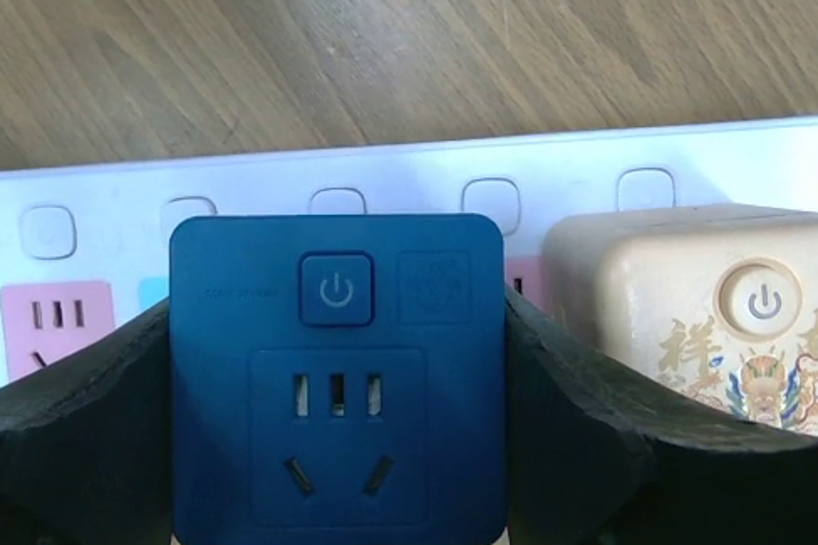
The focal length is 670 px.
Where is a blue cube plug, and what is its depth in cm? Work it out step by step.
Location: (339, 341)
Edges: (170, 385), (504, 381)
Span in pixels = √((504 - 170)² + (385 - 381)²) = 334 px
True span ≈ 5.7 cm
Distance from the camera = focal length · true span / span in pixels = 670 · 5.7 / 334 = 11.4 cm
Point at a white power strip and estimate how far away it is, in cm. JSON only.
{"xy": [56, 250], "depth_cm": 19.2}
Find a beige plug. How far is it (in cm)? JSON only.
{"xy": [760, 312], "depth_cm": 12.2}
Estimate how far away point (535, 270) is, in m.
0.181
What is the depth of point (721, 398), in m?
0.124
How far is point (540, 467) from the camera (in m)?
0.097
